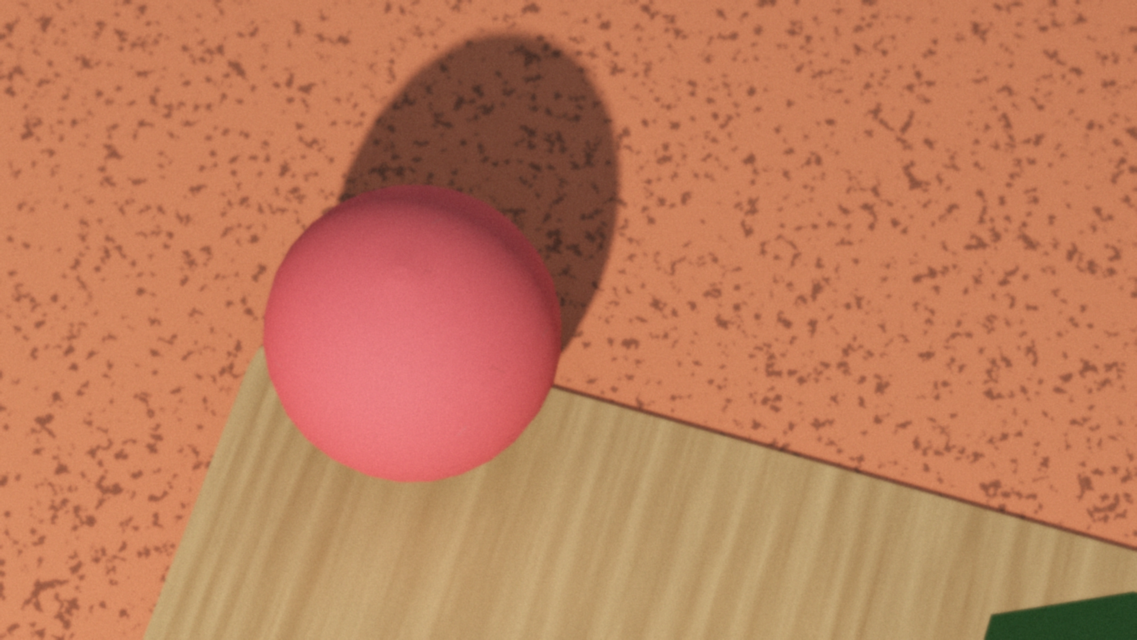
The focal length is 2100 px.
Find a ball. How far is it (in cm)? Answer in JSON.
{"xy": [412, 333], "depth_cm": 37.3}
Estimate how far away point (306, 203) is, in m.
0.445
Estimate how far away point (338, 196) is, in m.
0.445
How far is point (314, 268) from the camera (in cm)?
38.2
